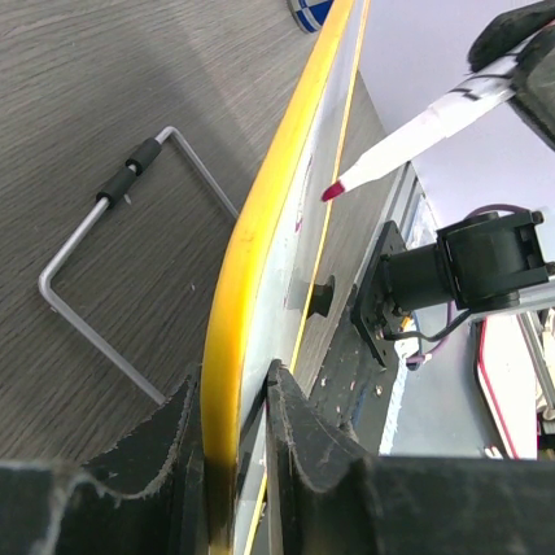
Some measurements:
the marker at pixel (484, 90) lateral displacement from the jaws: Right: 63 mm.
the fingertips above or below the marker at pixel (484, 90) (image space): Below.
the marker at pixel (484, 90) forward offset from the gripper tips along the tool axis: 43 mm.
